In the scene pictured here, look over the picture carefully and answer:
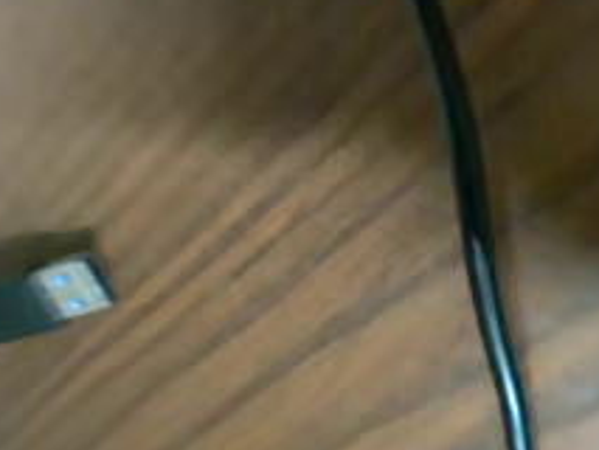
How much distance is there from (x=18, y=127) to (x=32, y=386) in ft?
0.192

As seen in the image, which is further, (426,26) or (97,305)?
(97,305)

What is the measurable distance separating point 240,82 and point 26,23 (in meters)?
0.056

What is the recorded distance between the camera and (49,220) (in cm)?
20.4

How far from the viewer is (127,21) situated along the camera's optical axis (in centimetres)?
18.6

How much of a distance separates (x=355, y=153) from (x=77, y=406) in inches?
3.53

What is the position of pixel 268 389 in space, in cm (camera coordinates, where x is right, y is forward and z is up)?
(-0.6, 18.2, -3.2)

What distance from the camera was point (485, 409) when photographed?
0.528ft

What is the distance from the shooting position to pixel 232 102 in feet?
0.579

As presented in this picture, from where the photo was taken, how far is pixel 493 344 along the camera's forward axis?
15.7cm

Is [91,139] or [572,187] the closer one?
[572,187]

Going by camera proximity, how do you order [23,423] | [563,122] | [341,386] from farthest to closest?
[23,423] → [341,386] → [563,122]

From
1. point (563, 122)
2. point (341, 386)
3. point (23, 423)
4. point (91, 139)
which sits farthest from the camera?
point (23, 423)

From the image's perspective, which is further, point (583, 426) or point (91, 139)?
point (91, 139)

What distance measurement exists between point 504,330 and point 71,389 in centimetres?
10.1

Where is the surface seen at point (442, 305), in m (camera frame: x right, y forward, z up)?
(0.025, 0.162, -0.014)

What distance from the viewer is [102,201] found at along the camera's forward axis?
0.196 meters

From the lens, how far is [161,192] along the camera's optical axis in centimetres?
18.8

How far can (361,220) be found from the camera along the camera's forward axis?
16.7cm

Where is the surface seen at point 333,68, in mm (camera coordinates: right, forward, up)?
(6, 165, 29)

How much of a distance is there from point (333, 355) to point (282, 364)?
1.1cm

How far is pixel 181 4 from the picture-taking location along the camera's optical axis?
0.179 metres
